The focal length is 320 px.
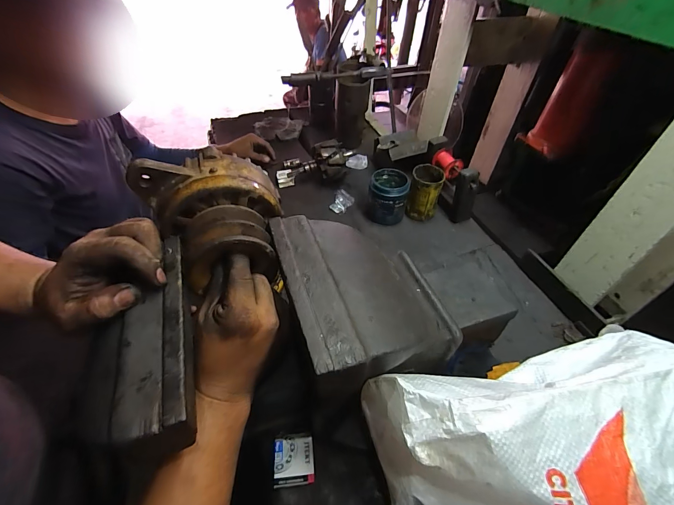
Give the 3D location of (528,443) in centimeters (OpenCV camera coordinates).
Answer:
(15.7, 15.7, 26.5)

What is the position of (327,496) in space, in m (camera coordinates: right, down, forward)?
(-0.011, 0.313, 0.415)

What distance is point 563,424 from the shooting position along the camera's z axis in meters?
0.274

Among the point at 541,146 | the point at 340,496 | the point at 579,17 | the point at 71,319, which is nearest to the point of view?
the point at 71,319

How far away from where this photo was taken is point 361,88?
0.830 meters

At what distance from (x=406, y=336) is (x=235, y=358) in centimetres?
15.9

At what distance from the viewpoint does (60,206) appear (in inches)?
26.71

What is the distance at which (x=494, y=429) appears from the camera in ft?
0.862

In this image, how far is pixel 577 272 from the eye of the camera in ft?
2.342

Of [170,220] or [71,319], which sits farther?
[170,220]

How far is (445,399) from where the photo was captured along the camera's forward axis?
276mm

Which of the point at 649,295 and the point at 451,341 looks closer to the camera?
the point at 451,341

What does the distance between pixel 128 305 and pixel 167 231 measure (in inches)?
3.76

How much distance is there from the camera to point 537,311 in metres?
0.639

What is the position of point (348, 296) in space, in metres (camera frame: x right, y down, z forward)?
(0.012, 0.043, 0.318)

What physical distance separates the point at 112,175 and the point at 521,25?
4.094 feet

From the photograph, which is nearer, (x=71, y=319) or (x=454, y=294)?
(x=71, y=319)

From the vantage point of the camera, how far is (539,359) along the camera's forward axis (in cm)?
42.4

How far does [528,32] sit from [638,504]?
121.5 cm

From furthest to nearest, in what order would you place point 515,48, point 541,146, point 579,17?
point 515,48
point 541,146
point 579,17

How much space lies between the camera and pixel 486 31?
1.057 meters

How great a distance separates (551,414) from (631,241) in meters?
0.503

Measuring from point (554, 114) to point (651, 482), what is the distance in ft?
2.661
